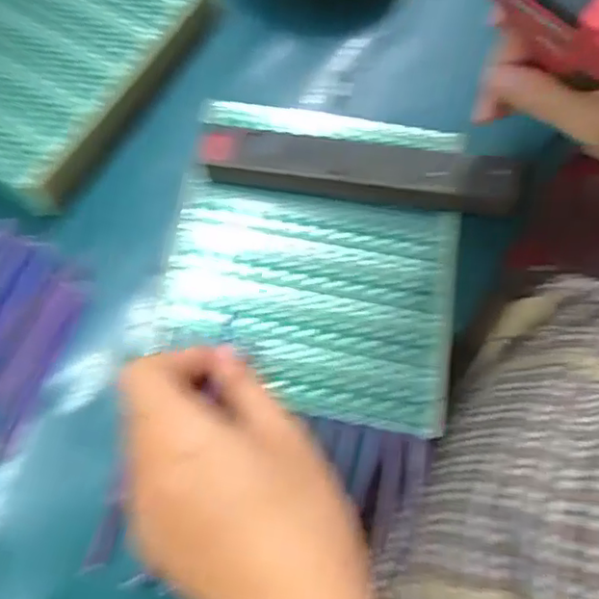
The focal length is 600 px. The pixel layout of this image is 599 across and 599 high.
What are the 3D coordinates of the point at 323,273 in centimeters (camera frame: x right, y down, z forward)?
(1.3, -1.6, 35.8)

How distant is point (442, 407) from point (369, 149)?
156 mm

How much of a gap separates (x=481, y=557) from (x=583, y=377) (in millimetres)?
115

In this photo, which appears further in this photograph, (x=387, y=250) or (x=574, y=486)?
(x=387, y=250)

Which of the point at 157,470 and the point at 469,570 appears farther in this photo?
the point at 469,570

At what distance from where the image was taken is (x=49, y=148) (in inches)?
13.19

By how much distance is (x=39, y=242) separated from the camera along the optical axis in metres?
0.34

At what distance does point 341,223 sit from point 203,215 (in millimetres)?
86

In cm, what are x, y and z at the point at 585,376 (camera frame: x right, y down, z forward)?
(16.0, 4.2, 35.8)

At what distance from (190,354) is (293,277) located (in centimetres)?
10.6

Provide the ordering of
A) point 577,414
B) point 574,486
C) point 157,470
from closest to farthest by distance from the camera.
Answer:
point 157,470, point 574,486, point 577,414

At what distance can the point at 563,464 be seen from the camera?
0.32m

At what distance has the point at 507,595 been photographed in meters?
0.32

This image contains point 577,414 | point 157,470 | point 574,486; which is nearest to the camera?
point 157,470

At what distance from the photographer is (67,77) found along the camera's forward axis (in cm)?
34.8

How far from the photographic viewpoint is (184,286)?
0.35 metres

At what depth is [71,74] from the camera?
1.146ft

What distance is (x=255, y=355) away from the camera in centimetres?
33.8

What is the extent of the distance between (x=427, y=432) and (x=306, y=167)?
16.6 centimetres

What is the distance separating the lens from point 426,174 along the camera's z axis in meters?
0.36

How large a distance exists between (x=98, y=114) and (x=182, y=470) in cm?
23.3

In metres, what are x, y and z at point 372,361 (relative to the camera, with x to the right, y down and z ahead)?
(0.039, 0.034, 0.344)
